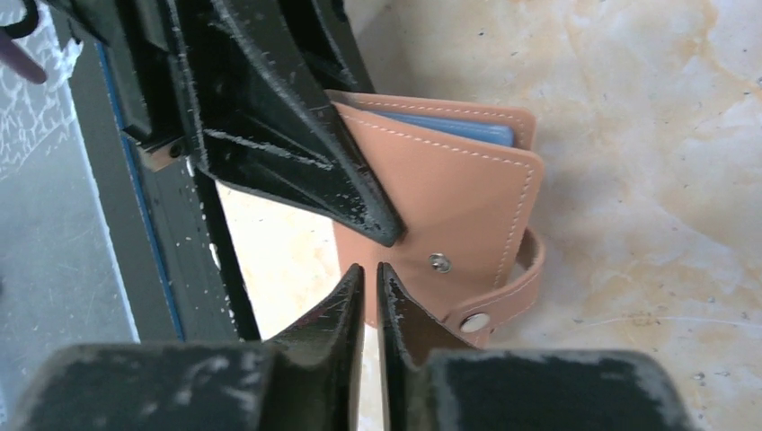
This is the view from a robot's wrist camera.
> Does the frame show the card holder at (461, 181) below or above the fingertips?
Above
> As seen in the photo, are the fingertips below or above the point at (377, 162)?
Below
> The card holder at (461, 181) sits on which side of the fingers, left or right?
Right
